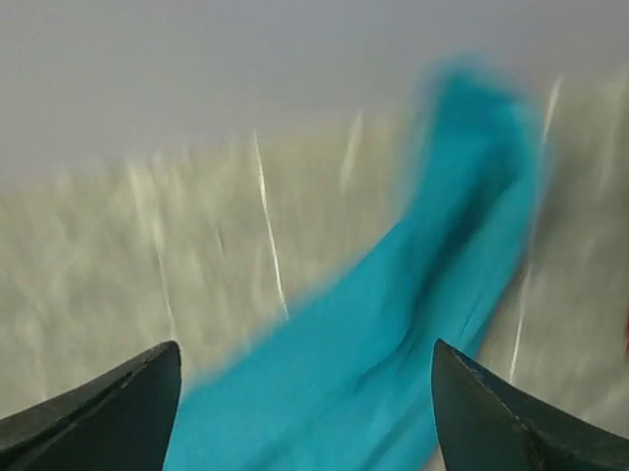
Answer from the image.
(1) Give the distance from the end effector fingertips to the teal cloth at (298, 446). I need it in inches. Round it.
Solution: 8 inches.
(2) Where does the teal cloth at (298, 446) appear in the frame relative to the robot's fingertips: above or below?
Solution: Below.
